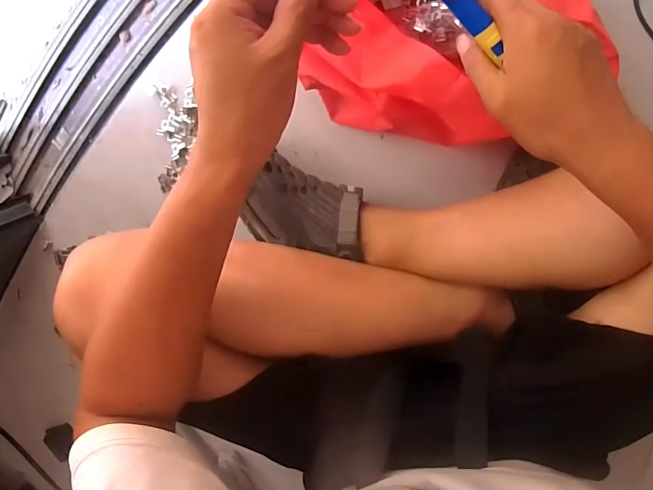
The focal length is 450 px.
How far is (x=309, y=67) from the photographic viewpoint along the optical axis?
44.3 centimetres

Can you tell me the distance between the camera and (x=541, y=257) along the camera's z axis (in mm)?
365

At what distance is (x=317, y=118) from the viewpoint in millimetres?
522

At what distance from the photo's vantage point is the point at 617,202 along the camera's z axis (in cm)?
23.8

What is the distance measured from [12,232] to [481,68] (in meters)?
0.726

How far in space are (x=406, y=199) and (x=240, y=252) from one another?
0.749ft

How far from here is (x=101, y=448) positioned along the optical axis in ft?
0.869

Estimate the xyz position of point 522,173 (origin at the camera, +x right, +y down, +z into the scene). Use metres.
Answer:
(0.207, -0.072, 0.440)

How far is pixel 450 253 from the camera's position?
1.402 feet

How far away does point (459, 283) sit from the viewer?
17.48 inches

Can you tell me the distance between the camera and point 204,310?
1.054 feet

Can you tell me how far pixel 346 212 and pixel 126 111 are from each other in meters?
0.353

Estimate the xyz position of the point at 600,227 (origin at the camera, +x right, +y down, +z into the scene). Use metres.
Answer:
(0.228, -0.009, 0.326)

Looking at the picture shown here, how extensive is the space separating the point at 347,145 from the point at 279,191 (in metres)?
0.120

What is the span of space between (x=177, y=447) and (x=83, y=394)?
0.083m

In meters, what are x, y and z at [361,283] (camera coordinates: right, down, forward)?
(0.034, 0.038, 0.445)

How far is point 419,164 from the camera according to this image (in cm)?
52.6

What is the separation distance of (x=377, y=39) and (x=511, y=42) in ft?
0.649
